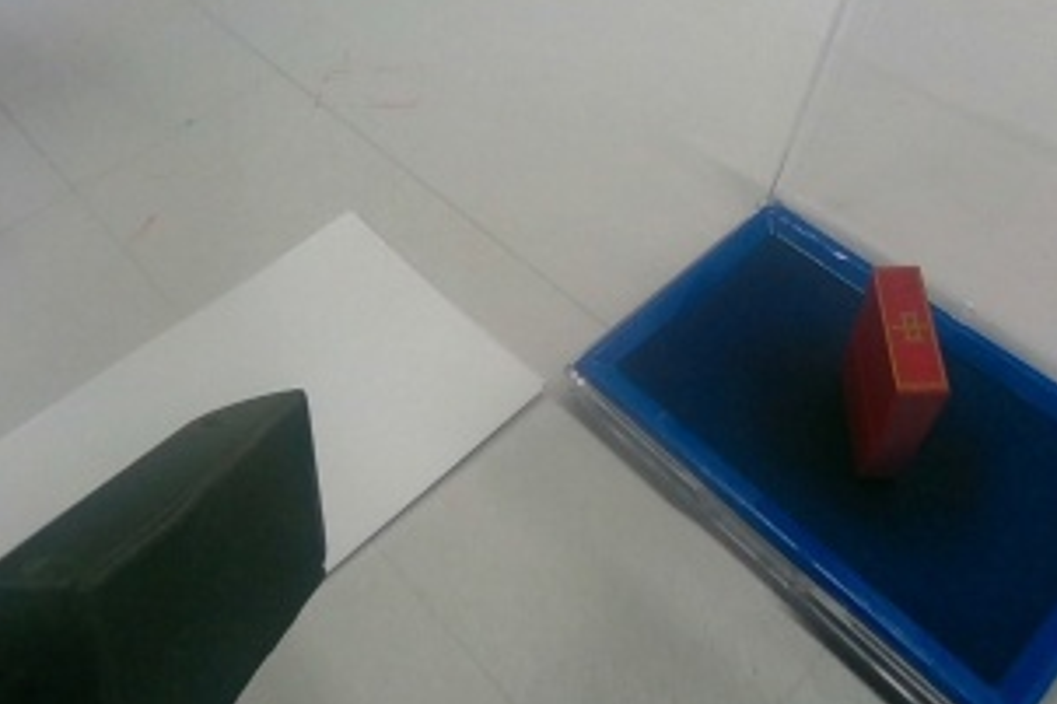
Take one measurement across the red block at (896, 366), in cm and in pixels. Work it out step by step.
Actual span ≈ 4.7 cm
Edge pixels: (896, 267), (896, 471)
Span in pixels = 471 - 267 = 204 px
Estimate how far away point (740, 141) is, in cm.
27.3
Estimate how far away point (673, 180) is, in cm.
26.5
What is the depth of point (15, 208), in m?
0.28
